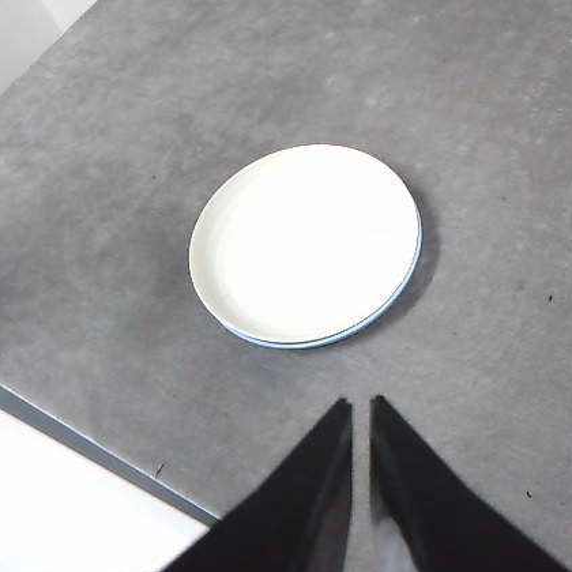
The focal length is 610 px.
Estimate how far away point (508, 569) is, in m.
0.07
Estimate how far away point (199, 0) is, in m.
0.84
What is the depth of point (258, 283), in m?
0.54
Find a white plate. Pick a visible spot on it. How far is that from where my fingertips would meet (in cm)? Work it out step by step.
Where the fingertips would meet: pixel (363, 417), depth: about 12.3 cm
White plate: pixel (303, 243), depth: about 55.3 cm
Ahead = object depth - fingertip depth = 55.3 - 12.3 = 43.0 cm
Right of the fingertips: about -5.1 cm
Down from the fingertips: about -5.4 cm
Distance = sqrt(ahead^2 + right^2 + down^2) = sqrt(43.0^2 + (-5.1)^2 + (-5.4)^2) = 43.6 cm
